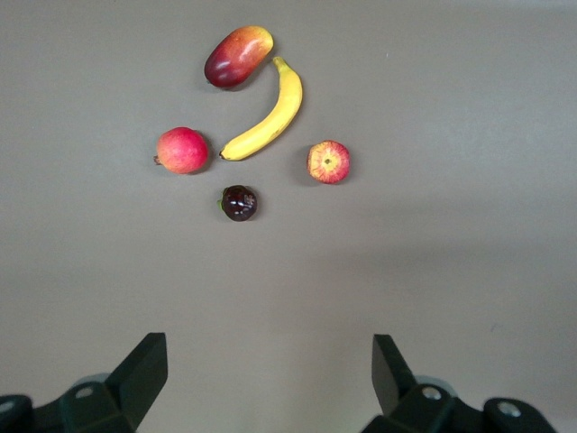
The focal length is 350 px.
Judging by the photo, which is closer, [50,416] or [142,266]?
[50,416]

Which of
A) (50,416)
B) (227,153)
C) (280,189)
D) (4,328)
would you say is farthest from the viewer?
(4,328)

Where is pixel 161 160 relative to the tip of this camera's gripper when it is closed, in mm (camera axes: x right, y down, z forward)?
(-198, -159, 395)

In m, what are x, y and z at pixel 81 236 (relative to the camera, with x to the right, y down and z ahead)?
(-0.386, 0.030, 0.639)

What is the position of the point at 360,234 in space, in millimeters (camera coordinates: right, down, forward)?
(124, 25, 631)

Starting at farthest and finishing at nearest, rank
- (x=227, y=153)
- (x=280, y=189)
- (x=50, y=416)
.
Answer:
1. (x=280, y=189)
2. (x=227, y=153)
3. (x=50, y=416)

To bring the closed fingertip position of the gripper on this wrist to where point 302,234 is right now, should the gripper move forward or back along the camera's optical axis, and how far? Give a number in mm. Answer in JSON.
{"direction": "forward", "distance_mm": 469}

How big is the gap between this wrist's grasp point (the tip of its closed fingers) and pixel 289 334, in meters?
0.519

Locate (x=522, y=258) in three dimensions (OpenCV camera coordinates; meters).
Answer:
(0.422, 0.069, 0.632)

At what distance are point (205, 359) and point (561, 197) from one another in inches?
28.29

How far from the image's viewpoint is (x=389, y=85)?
59.4 centimetres

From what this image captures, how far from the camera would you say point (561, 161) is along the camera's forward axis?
60.7 centimetres

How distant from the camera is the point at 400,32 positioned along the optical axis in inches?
22.96

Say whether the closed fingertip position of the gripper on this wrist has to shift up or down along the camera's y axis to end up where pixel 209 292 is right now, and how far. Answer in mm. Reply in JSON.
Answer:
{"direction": "down", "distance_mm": 73}

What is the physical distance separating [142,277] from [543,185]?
74.3cm

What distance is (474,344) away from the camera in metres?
0.659

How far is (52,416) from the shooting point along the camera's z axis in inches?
3.96

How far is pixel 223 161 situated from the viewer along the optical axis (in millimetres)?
617

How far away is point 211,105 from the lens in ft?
1.982

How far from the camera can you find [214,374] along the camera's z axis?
675 mm

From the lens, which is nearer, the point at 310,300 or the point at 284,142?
the point at 284,142

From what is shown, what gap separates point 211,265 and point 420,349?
0.426 meters

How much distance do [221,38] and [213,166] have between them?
216 millimetres

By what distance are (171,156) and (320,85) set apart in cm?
27.6

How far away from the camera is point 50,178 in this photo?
2.048 feet

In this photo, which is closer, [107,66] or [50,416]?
[50,416]

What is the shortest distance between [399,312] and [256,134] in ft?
1.358
